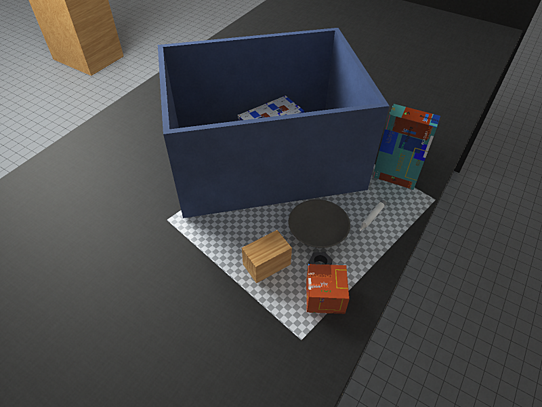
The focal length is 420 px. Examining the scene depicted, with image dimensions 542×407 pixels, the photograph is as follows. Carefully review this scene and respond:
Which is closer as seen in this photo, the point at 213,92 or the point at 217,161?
the point at 217,161

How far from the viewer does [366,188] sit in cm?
92.1

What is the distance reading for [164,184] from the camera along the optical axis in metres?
0.934

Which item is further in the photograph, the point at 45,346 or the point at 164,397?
the point at 45,346

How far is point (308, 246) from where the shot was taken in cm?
82.6

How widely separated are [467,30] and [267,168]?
1.022m

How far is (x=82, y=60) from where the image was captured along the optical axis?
2.350 m

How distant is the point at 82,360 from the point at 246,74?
0.674m

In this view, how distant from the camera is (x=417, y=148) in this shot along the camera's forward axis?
2.783ft

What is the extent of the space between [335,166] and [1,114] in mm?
2032

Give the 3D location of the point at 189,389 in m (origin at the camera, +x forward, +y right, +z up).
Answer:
(0.648, -0.125, -0.284)

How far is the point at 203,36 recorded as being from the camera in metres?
2.717

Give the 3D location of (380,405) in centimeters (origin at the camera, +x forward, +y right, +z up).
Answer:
(125.4, 32.3, -59.8)

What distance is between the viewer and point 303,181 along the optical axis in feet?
2.831

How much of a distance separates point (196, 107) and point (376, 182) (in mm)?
460

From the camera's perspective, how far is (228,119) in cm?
106.7

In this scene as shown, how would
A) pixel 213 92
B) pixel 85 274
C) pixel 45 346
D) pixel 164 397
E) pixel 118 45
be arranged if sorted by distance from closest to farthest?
pixel 164 397
pixel 45 346
pixel 85 274
pixel 213 92
pixel 118 45
